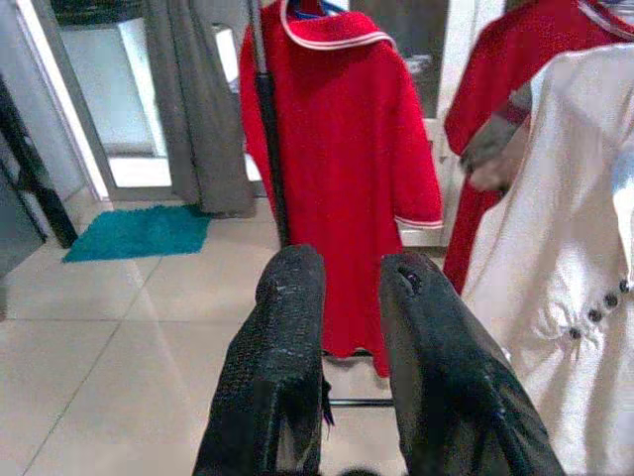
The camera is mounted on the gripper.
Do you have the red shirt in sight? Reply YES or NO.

YES

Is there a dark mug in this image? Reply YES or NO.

NO

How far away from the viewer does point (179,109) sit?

1333 mm

